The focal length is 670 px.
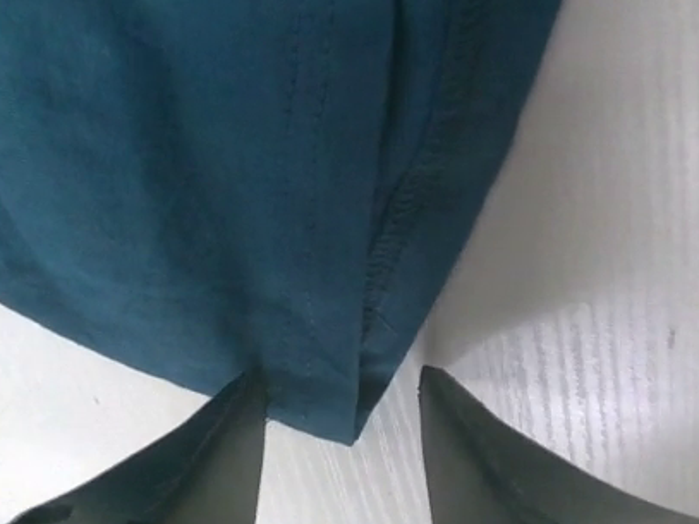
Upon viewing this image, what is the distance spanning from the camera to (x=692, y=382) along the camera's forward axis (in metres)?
0.14

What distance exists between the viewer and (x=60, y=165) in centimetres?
14.2

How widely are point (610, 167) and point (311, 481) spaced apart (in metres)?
0.12

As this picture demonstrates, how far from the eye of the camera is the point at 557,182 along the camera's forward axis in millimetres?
129

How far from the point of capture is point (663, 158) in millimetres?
120

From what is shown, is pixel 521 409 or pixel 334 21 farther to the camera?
pixel 521 409

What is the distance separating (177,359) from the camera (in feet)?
0.54

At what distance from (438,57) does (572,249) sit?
47 millimetres

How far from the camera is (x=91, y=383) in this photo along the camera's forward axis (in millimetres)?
196

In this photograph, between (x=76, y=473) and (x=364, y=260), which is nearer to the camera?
(x=364, y=260)

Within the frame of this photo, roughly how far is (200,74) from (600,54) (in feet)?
0.23

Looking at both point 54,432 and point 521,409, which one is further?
point 54,432

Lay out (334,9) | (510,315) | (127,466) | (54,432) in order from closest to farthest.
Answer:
(127,466)
(334,9)
(510,315)
(54,432)

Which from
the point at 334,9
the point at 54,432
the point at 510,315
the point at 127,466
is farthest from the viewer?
the point at 54,432

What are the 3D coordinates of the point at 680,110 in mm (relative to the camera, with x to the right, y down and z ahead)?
(57, -26, 116)

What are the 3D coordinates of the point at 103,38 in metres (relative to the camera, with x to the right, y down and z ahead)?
(-0.046, -0.042, 0.128)

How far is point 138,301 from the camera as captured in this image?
0.509 ft

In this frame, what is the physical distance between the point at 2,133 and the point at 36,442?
11.8 centimetres

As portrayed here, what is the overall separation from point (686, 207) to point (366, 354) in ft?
0.23

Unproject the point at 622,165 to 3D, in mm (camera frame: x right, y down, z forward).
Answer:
(50, -18, 123)

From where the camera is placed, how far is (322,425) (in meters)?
0.16

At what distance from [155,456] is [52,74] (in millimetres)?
80

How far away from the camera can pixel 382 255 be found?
0.14 metres
